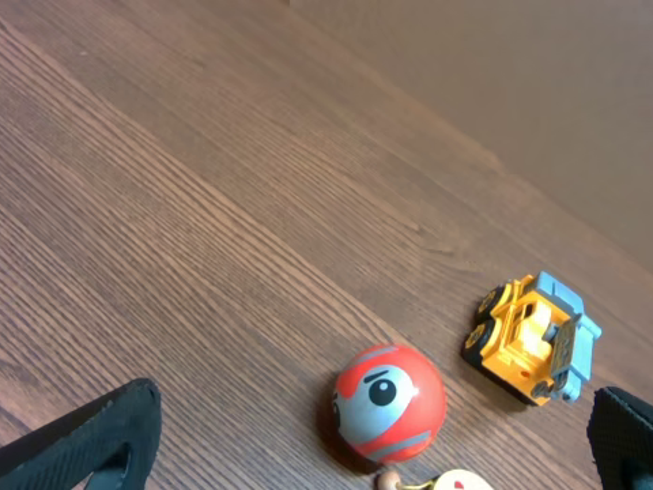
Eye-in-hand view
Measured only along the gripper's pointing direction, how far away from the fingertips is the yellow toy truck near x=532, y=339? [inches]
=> Still 6.1 in.
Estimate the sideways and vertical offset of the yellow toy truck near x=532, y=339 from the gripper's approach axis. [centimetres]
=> It's 9.8 cm to the right and 10.5 cm down in the gripper's frame.
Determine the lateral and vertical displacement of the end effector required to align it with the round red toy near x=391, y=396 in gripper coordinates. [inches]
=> The in-plane displacement from the gripper axis to the round red toy near x=391, y=396 amounts to 0.2 in to the right and 3.2 in down.
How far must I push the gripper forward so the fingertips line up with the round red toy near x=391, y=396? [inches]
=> About 3.3 in, forward only.
